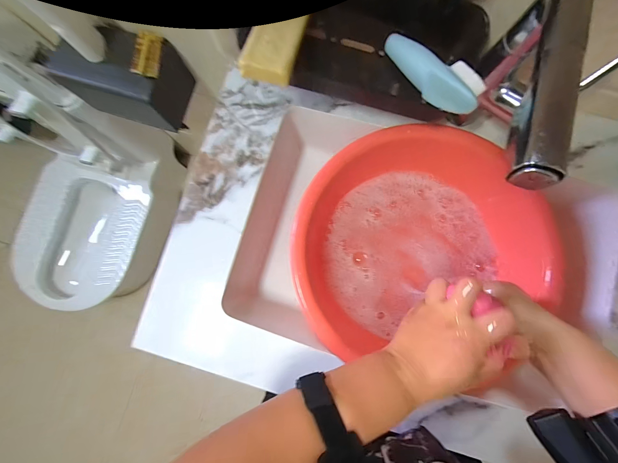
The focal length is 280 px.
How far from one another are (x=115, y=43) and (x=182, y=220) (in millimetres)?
383

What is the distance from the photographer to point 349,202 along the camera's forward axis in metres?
0.476

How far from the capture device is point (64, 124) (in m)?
0.712

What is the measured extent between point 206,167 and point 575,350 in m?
0.476

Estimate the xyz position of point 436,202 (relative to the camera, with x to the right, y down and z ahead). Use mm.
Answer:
(216, -49, 474)

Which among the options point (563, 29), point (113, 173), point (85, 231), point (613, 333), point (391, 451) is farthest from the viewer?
point (85, 231)

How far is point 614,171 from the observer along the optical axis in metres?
0.388

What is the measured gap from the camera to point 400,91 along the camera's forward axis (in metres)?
0.354

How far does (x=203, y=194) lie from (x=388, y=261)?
0.309m

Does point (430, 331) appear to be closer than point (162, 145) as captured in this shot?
Yes

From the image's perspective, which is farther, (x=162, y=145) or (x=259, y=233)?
(x=162, y=145)

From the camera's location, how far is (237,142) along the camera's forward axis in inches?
16.34

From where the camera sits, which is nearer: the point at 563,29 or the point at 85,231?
the point at 563,29

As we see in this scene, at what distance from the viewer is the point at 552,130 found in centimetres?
18.5

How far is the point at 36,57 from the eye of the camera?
607 mm

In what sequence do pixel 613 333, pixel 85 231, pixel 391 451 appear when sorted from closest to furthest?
pixel 391 451
pixel 613 333
pixel 85 231

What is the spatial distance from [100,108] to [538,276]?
856 millimetres

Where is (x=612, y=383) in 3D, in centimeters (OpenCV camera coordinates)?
(26.8, 13.5, 24.2)

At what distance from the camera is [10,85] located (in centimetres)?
62.6

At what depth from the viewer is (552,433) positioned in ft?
0.813

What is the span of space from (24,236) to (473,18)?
4.430 feet

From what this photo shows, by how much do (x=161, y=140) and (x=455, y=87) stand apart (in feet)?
3.304

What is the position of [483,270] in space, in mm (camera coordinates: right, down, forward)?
(285, 65, 453)
